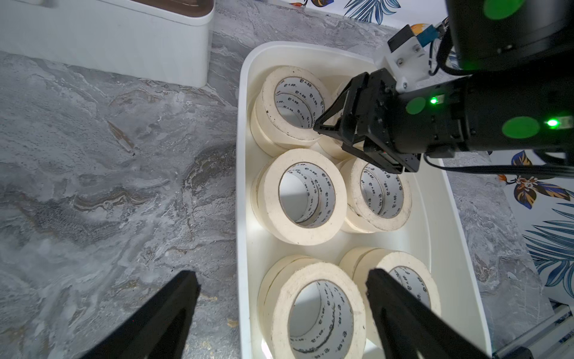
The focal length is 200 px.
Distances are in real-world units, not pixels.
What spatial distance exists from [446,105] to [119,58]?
0.368 metres

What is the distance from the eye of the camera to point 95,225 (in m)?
0.239

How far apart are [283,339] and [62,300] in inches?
9.33

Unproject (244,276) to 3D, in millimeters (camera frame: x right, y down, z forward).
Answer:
(-36, 97, 193)

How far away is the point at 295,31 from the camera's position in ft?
1.424

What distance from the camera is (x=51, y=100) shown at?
0.260 meters

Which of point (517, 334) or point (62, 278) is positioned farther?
point (517, 334)

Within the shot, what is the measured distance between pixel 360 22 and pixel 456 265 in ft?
1.762

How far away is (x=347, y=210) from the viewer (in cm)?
28.9

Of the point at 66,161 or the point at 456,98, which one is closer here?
the point at 456,98

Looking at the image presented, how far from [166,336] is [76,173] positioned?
27.0cm

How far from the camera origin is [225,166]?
1.006 ft

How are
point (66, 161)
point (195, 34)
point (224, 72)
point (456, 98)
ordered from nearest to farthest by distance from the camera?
point (456, 98), point (195, 34), point (66, 161), point (224, 72)

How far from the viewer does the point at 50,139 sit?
0.248 metres

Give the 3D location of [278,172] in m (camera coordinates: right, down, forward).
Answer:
(-0.006, 0.005, 0.248)

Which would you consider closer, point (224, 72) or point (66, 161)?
point (66, 161)

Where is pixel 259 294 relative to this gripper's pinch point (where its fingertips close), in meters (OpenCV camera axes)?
(-0.030, 0.103, 0.166)

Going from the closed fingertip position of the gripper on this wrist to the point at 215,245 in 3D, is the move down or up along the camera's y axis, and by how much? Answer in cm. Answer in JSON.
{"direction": "down", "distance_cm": 4.7}

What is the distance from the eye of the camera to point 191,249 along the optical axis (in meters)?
0.263

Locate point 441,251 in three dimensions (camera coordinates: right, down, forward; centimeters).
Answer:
(25.4, 12.4, 32.0)

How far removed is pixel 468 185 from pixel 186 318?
608 millimetres

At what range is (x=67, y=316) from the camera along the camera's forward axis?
21.2cm

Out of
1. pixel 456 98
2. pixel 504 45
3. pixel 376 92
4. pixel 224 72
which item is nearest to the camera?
pixel 504 45

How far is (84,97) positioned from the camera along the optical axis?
0.896 feet

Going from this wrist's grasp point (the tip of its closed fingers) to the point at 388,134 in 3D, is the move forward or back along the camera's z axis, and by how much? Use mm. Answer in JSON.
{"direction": "forward", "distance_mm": 108}

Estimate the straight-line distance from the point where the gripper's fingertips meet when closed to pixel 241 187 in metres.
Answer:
0.134

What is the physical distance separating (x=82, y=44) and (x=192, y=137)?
153 millimetres
